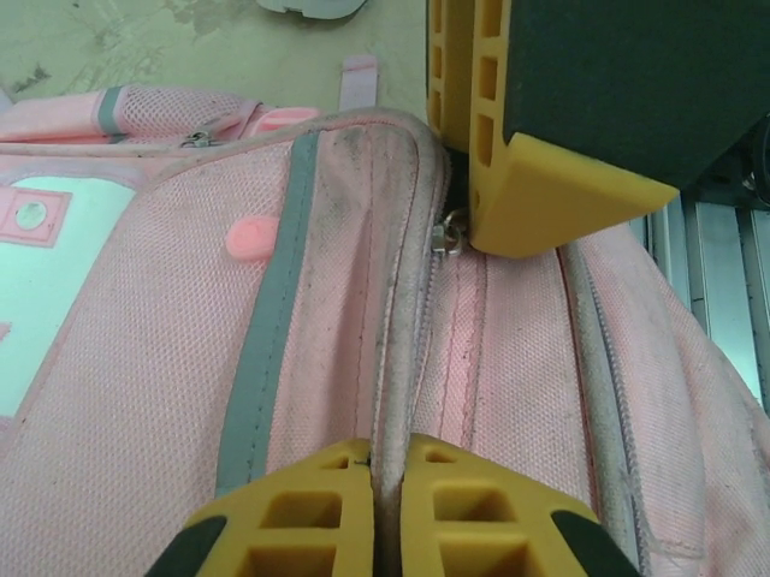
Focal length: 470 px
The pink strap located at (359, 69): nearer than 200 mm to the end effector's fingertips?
nope
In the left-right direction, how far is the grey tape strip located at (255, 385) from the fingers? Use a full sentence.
The lateral offset of the grey tape strip located at (255, 385) from the gripper fingertips is 3.5 cm left.
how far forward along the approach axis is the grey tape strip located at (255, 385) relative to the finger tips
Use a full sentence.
The forward offset of the grey tape strip located at (255, 385) from the gripper's fingertips along the approach axis is 2.9 cm.
